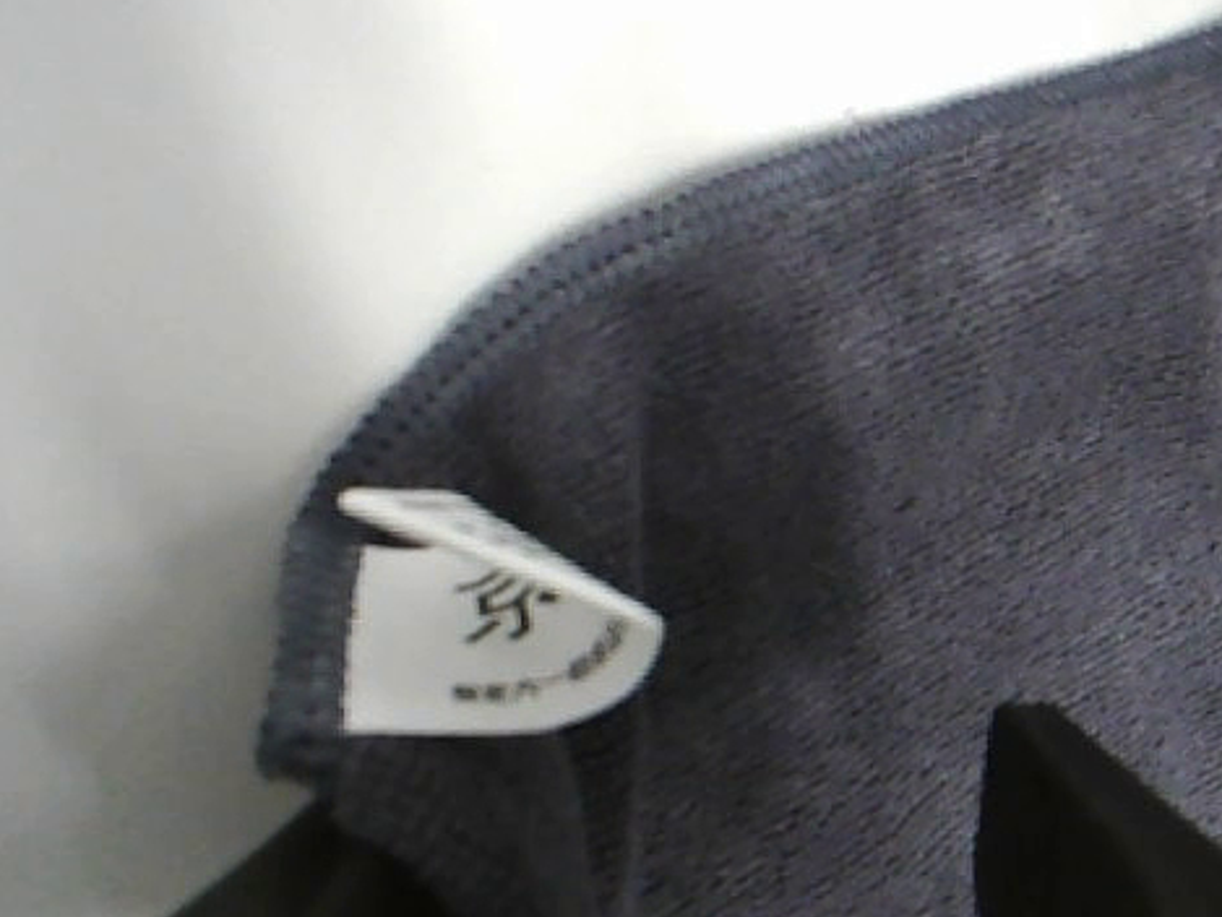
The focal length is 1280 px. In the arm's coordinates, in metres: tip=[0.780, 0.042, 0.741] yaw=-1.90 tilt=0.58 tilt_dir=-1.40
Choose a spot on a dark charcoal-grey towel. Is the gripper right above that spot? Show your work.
Dark charcoal-grey towel: at (1119, 392)
Spot straight below the gripper: (668, 769)
Offset right in the image ≈ 0.063 m
Offset up in the image ≈ 0.037 m
Image right, in the arm's axes = (cos(yaw), sin(yaw)) = (cos(-1.90), sin(-1.90)) = (-0.323, -0.946)
Image up, in the arm's axes = (-sin(yaw), cos(yaw)) = (0.946, -0.323)
Move = offset right × image right + offset up × image up = 0.063 × (-0.323, -0.946) + 0.037 × (0.946, -0.323) = (0.015, -0.072) m
New position = tip + move = (0.780, 0.042) + (0.015, -0.072) = (0.795, -0.030) m
Length of the move = √(0.015² + (-0.072)²) = 0.074 m
Lined up (within 0.02 m)? 0.074 ≥ 0.02, so no
